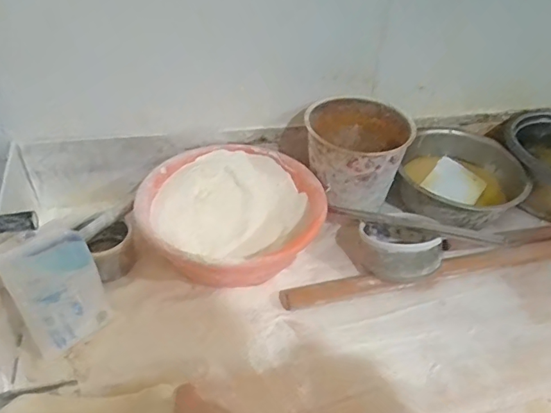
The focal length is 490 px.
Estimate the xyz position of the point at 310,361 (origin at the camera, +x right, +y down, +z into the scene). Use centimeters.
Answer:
(4.8, 21.6, 67.0)

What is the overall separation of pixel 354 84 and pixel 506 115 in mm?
325

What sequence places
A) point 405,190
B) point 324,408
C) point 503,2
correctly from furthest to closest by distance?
point 503,2, point 405,190, point 324,408

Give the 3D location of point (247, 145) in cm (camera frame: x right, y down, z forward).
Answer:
(-4.7, -10.7, 86.1)

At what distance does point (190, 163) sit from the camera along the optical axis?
828mm

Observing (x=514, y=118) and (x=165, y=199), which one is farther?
(x=514, y=118)

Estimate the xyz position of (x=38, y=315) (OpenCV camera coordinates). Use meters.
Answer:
(-0.300, 0.139, 0.636)

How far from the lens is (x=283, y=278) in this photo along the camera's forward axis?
0.790 meters

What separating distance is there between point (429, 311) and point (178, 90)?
528 mm

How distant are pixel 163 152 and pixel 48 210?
21.8 cm

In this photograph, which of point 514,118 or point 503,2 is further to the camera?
point 503,2

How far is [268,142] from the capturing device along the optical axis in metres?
0.878

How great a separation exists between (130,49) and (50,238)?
1.026 ft

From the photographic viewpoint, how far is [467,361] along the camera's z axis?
2.168 feet

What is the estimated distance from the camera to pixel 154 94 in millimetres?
804

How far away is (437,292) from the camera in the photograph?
0.738 metres

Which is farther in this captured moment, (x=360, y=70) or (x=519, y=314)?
(x=360, y=70)

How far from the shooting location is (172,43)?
2.529ft

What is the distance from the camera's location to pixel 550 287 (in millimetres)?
758

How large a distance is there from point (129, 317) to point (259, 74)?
0.426 m

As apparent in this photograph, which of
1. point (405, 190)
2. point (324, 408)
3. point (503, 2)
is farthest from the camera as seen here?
point (503, 2)

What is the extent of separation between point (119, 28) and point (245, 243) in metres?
0.376

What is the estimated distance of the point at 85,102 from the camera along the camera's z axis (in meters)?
0.788
